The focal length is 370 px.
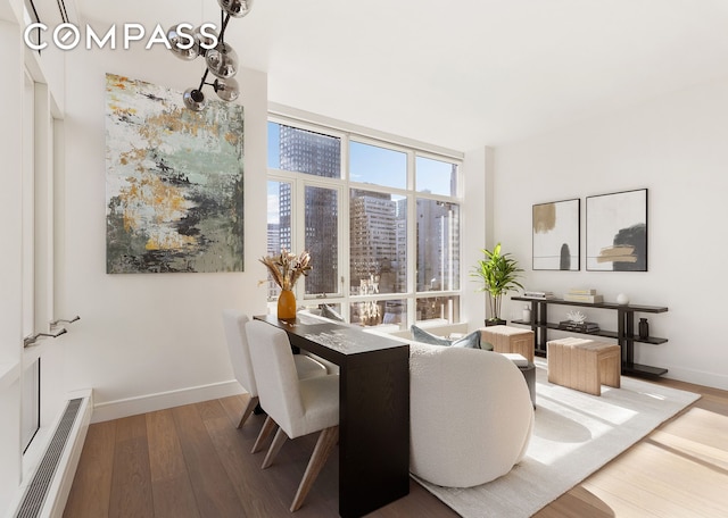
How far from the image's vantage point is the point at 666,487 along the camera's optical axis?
1.97m

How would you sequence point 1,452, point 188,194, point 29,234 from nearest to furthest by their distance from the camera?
point 1,452, point 29,234, point 188,194

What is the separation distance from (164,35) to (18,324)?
95.3 inches

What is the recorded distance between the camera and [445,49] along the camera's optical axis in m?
3.14

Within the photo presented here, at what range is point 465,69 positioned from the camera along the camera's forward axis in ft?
11.5

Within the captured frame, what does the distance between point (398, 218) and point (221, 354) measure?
3.08m

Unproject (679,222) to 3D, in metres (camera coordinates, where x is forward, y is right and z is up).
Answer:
(3.89, 3.28, 0.38)

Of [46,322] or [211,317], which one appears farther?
[211,317]

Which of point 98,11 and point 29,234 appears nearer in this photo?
point 29,234

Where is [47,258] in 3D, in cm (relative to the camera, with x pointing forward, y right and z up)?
(232, -196, 0)

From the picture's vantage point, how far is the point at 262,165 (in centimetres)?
357

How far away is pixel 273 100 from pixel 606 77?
133 inches

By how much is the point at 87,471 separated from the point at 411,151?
4.90 metres

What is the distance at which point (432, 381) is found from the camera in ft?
6.03

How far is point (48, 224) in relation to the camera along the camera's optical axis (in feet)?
7.82

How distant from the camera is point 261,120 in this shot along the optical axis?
11.8ft

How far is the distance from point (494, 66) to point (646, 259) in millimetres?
2700

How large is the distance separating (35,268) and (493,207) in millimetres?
5376

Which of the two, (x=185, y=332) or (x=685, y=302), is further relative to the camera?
(x=685, y=302)

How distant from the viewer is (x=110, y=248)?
9.37 ft

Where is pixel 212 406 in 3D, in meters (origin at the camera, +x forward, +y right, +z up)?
(3.12, -1.27, -1.23)

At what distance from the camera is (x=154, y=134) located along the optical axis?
9.89 ft

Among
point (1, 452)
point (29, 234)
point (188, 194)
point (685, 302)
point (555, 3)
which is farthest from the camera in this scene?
point (685, 302)
